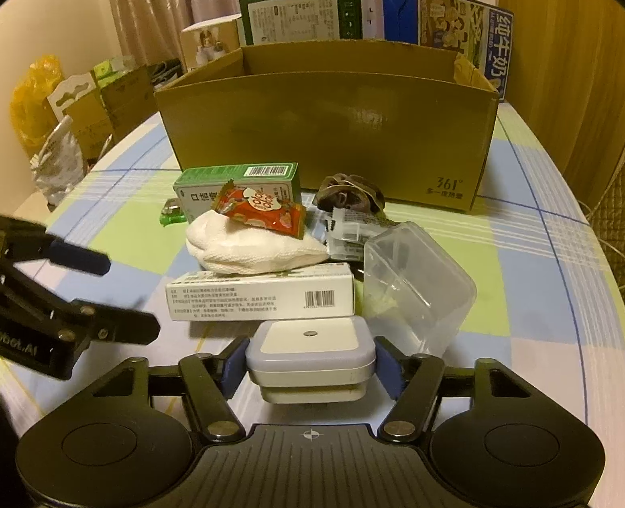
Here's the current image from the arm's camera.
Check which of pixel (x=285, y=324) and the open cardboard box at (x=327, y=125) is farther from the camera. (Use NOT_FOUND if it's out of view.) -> the open cardboard box at (x=327, y=125)
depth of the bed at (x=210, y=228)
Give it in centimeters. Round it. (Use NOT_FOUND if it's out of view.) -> NOT_FOUND
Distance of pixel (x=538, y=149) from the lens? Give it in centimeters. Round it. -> 37 centimetres
